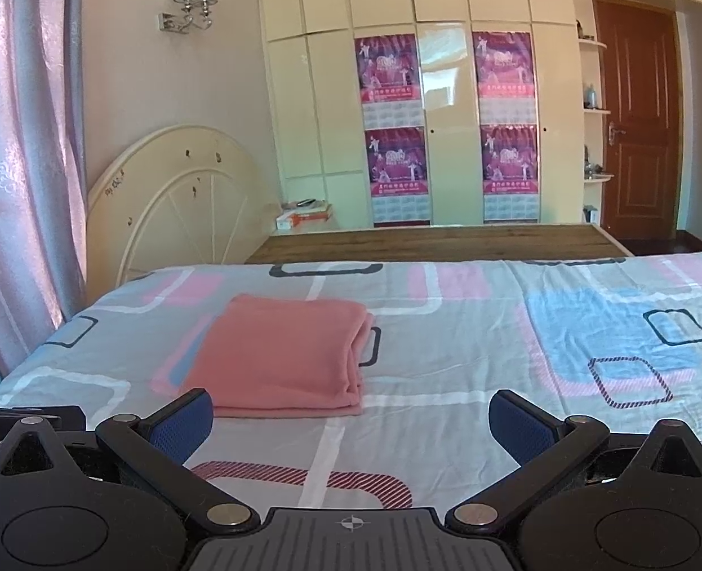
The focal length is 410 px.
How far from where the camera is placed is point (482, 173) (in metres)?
2.617

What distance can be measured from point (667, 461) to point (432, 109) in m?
2.741

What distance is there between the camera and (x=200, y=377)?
542 mm

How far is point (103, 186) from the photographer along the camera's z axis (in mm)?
1089

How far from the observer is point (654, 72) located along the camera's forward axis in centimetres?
245.4

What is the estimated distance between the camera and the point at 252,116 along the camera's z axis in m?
2.319

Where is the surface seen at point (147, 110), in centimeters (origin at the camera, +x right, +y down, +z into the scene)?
(-76.7, -66.1, 135.1)

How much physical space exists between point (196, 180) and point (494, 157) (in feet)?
6.207

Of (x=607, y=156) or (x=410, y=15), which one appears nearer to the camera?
(x=410, y=15)

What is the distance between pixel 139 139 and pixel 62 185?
0.568m

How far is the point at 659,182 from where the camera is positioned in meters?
2.822

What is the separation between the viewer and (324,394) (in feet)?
1.663

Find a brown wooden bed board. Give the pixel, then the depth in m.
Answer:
(432, 243), 2.089 m

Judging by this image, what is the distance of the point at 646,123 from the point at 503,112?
1.496 meters

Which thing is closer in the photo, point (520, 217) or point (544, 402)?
point (544, 402)

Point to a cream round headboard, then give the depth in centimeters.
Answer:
(173, 200), 147.5 centimeters

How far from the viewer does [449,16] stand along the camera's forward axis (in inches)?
87.40

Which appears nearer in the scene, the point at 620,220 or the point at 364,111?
the point at 364,111

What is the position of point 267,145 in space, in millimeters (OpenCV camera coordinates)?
(-543, -912, 2581)
